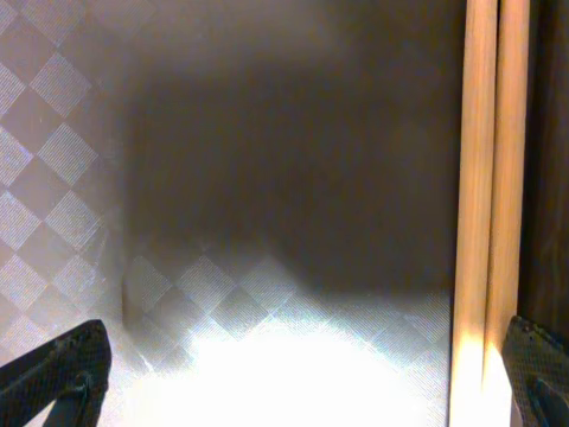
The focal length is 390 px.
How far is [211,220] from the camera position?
10.7cm

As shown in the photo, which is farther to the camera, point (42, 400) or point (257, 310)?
point (257, 310)

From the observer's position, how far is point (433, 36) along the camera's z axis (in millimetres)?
93

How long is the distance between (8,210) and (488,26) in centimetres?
13.5

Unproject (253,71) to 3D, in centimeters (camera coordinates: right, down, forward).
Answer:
(-0.8, -3.6, 9.9)

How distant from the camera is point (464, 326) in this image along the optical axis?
9.9 cm

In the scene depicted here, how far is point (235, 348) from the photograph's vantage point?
11.2 centimetres

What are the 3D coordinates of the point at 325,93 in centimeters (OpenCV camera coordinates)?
(1.1, -3.1, 9.8)

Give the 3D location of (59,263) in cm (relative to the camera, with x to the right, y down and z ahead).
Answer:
(-6.4, 1.4, 11.3)

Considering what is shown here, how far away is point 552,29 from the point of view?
0.089 m

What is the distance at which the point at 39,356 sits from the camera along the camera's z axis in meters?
0.077

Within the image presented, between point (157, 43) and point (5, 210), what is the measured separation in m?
0.064

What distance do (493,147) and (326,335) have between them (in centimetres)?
6.7

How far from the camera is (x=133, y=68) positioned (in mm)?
102

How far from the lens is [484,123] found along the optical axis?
0.299 feet

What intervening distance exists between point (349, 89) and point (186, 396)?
99mm

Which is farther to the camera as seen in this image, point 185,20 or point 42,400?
point 185,20

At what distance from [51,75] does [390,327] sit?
114 mm

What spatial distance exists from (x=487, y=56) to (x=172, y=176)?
3.36 inches

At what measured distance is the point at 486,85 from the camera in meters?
0.090

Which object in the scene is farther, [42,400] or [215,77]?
[215,77]
